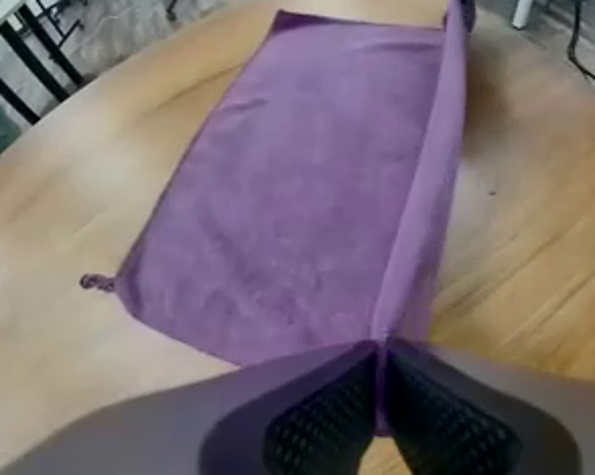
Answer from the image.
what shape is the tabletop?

it looks round, with a curved edge.

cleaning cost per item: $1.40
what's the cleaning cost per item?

it's $1.40 per item.

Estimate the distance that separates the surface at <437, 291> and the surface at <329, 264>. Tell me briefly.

The real-world distance between the surface at <437, 291> and the surface at <329, 264> is approximately 60 millimeters.

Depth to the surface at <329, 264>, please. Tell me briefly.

The surface at <329, 264> appears at a camera distance of 170 millimeters.

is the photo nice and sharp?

not really, it's a bit soft and blurry.

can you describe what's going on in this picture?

a gripper is pinching the edge of a purple cloth that's spread over a round wooden table. one side of the cloth is lifted and folding over. there's a floor with some furniture legs and cables in the background.

